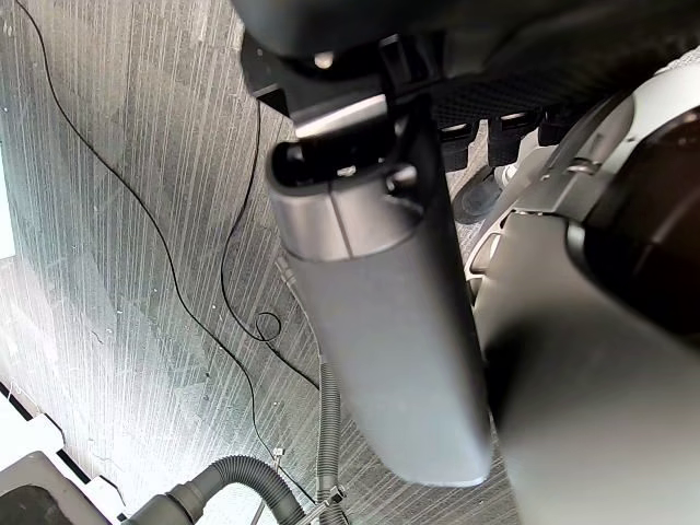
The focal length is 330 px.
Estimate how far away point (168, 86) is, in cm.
72.3
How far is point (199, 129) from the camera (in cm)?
73.8
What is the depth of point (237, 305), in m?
0.931
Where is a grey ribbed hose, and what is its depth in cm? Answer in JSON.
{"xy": [234, 469], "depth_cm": 56.3}
